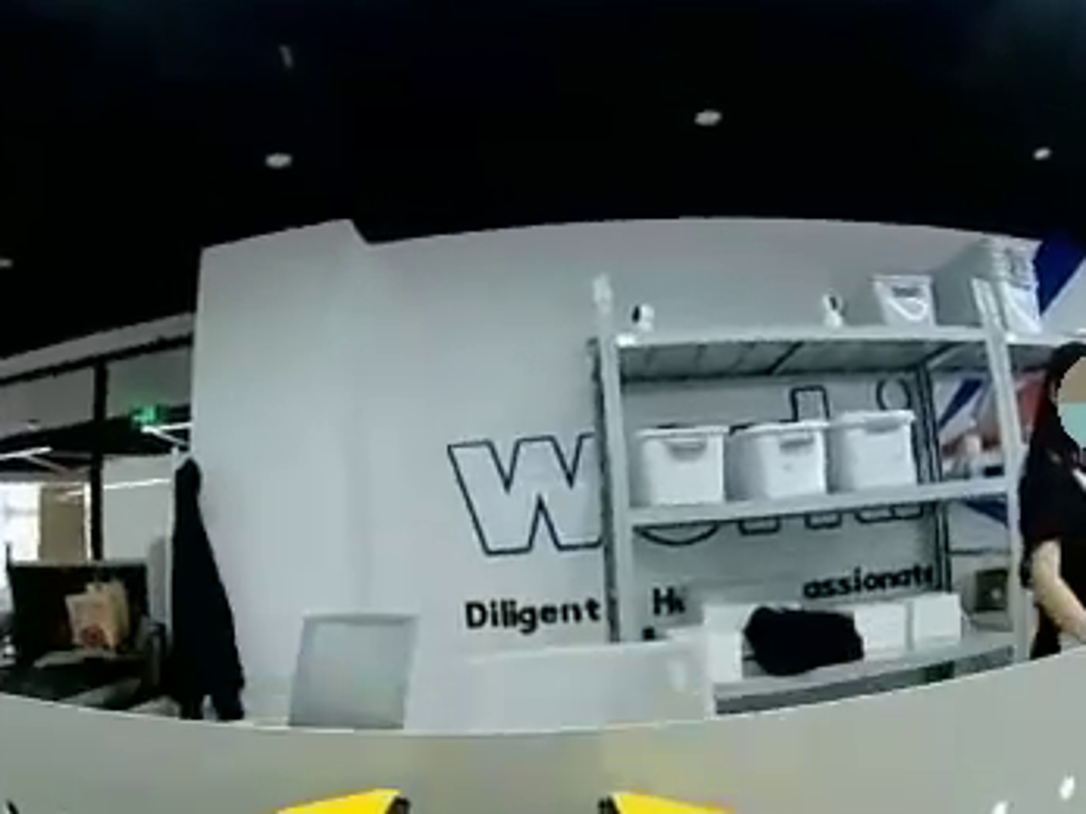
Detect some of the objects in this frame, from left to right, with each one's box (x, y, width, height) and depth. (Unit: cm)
1. black computer monitor: [9, 560, 141, 104], 262.1 cm
2. black hanging coat: [166, 460, 78, 260], 232.6 cm
3. white storage bin: [632, 426, 94, 81], 198.3 cm
4. white storage bin: [726, 420, 103, 81], 204.9 cm
5. black bag: [745, 607, 119, 69], 185.0 cm
6. white storage bin: [829, 410, 91, 82], 199.7 cm
7. white storage bin: [845, 601, 66, 60], 184.4 cm
8. white storage bin: [851, 276, 85, 53], 211.8 cm
9. white storage bin: [904, 592, 60, 59], 185.1 cm

